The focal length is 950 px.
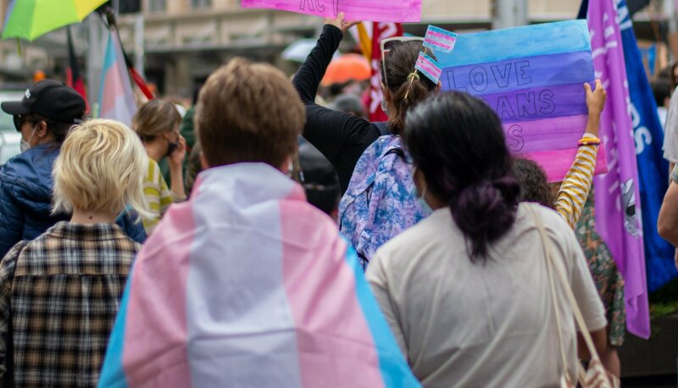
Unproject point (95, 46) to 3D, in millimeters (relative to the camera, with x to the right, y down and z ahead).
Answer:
(-1933, -1173, 7520)

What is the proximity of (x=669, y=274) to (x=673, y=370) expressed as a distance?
1043 mm

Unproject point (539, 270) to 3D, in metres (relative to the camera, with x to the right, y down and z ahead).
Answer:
(0.46, 0.18, 2.19)

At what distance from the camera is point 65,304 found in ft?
9.55

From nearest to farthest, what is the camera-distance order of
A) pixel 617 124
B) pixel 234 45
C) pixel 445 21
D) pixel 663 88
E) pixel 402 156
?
pixel 402 156 → pixel 617 124 → pixel 663 88 → pixel 445 21 → pixel 234 45

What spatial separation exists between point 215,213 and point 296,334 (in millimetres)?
306

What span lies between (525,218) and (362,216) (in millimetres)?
775

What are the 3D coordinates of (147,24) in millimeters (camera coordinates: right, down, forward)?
(-7017, -6181, 34656)

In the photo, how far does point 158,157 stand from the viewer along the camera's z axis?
547 centimetres

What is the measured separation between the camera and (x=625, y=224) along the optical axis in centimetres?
437

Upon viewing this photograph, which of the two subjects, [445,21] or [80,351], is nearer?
[80,351]

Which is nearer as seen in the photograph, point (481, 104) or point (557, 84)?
point (481, 104)

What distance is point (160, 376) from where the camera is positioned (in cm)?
197

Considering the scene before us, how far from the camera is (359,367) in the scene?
1988mm

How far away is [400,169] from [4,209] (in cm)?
169

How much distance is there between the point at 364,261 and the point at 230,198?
1006 millimetres

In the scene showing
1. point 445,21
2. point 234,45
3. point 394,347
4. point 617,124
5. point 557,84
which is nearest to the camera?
point 394,347

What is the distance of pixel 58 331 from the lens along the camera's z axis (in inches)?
115

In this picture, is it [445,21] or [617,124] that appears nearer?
[617,124]

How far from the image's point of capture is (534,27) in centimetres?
344

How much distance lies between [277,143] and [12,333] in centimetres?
132

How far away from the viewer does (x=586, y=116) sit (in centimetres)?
335

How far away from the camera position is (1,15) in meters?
39.8
